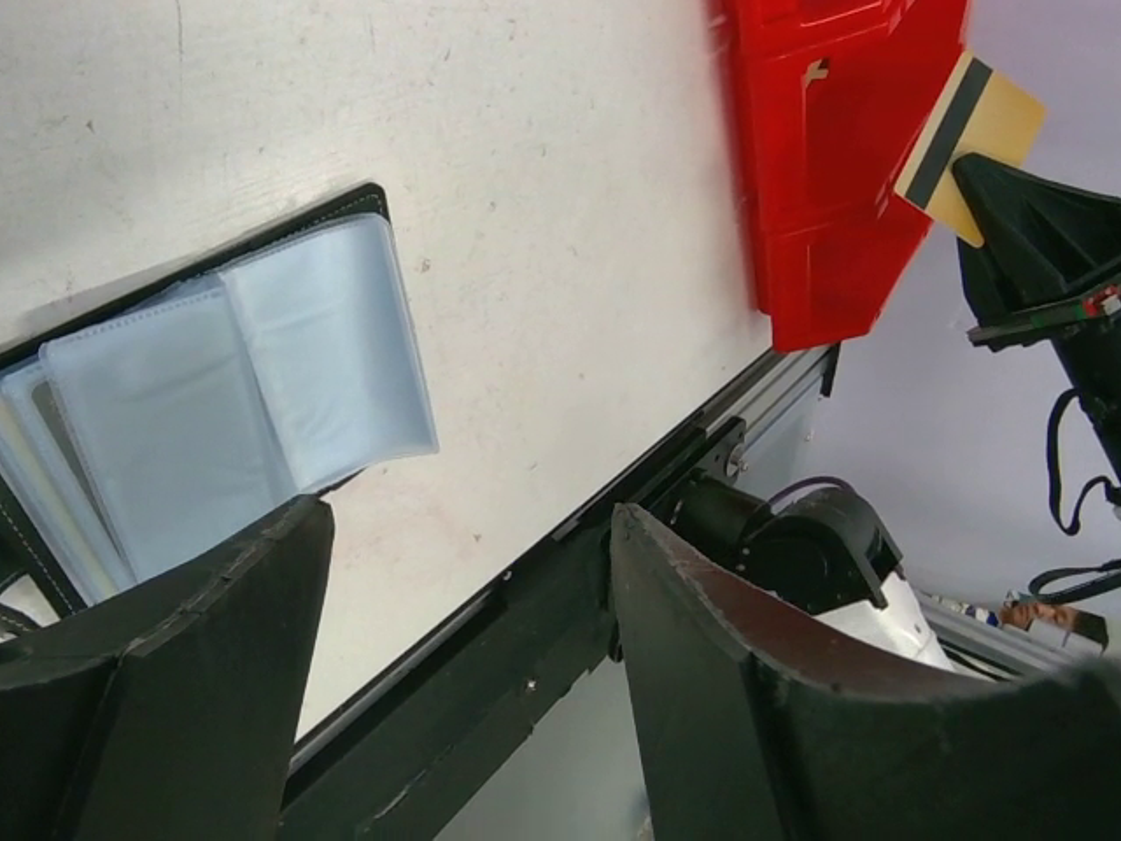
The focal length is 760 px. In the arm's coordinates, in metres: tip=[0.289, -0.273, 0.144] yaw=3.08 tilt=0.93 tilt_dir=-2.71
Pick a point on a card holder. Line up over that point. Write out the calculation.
Card holder: pixel (14, 542)
Spot straight below the gripper: (160, 357)
Error right in the picture ≈ -0.049 m
Error up in the picture ≈ -0.044 m
Picture right, in the arm's axes = (cos(yaw), sin(yaw)) = (cos(3.08), sin(3.08)) = (-0.998, 0.062)
Picture up, in the arm's axes = (-sin(yaw), cos(yaw)) = (-0.062, -0.998)
Move = error right × picture right + error up × picture up = -0.049 × (-0.998, 0.062) + (-0.044) × (-0.062, -0.998) = (0.052, 0.041) m
New position = tip + move = (0.289, -0.273) + (0.052, 0.041) = (0.341, -0.232) m
Distance to move = √(0.052² + 0.041²) = 0.066 m
Already lined up (within 0.02 m)? 0.066 ≥ 0.02, so no
